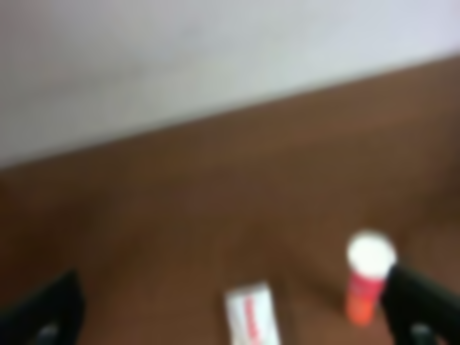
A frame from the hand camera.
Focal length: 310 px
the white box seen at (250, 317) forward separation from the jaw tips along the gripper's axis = 15.5 cm
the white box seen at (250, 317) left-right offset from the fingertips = right: 1.6 cm
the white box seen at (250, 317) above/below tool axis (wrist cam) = down: 20.7 cm
